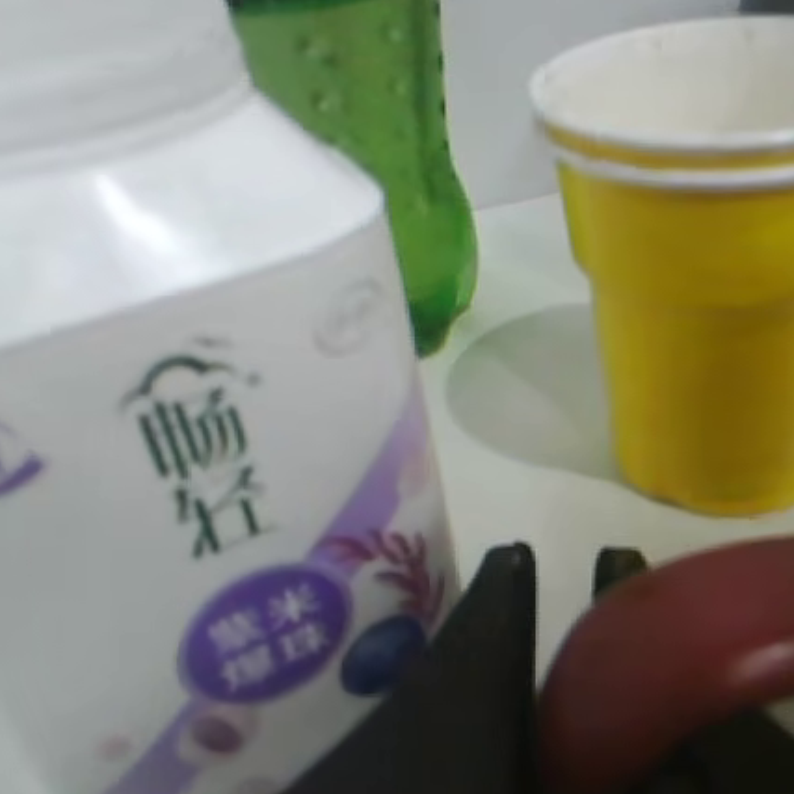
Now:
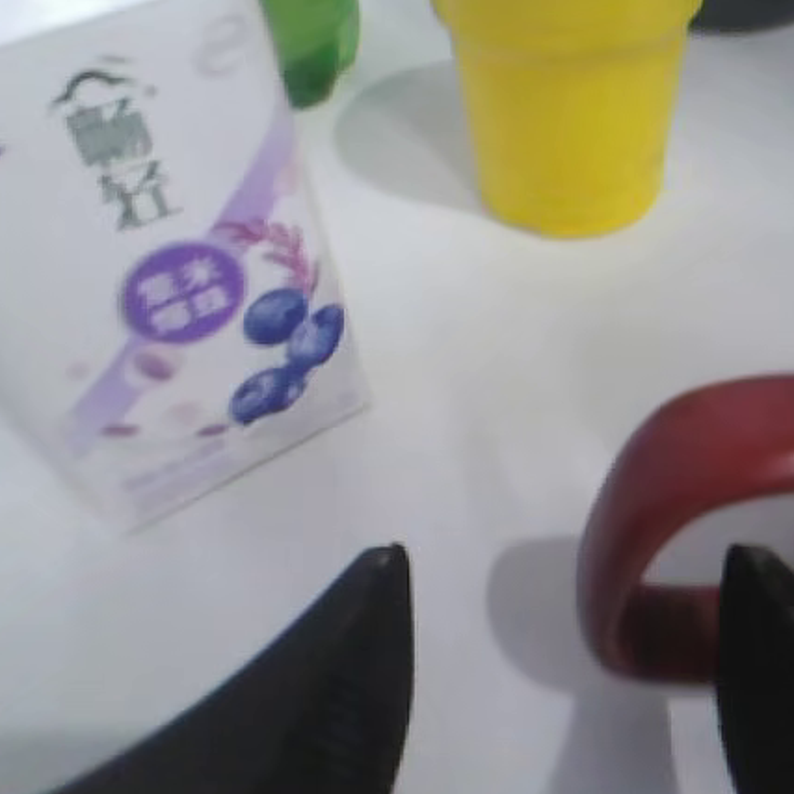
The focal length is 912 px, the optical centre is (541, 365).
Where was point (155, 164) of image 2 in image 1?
[248, 471]
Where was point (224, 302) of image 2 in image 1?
[319, 641]
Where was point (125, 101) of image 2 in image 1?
[218, 393]
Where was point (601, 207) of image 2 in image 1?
[767, 481]
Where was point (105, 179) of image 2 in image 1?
[181, 493]
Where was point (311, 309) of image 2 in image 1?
[428, 641]
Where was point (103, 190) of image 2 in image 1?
[177, 507]
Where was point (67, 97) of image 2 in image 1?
[145, 391]
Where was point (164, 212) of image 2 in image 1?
[254, 531]
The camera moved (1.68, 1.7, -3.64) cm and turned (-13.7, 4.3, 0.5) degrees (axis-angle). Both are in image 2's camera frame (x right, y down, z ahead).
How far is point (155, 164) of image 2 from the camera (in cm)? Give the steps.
Same point in image 1: (248, 471)
Lens distortion: small
Corrected for the turn = (248, 471) rotated by (13.7, -4.3, -0.5) degrees = (170, 255)
Shift in y = 255 - 164 = 91 px
Pixels from centre = 255 - 365 = -110 px
Depth = (focal length * move down - pixels from centre * move ahead) / shift = (912 * 1.7 - (-110) * (-3.64)) / 91 = (1550.4 - 400.4) / 91 = 1150 / 91 = 12.6 cm
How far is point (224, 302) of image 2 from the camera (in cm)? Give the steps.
Same point in image 1: (319, 641)
Lens distortion: small
Corrected for the turn = (319, 641) rotated by (13.7, -4.3, -0.5) degrees = (257, 420)
Shift in y = 420 - 302 = 118 px
Pixels from centre = 420 - 365 = 55 px
Depth = (focal length * move down - pixels from centre * move ahead) / shift = (912 * 1.7 - 55 * (-3.64)) / 118 = (1550.4 - (-200.2)) / 118 = 1750.6 / 118 = 14.8 cm
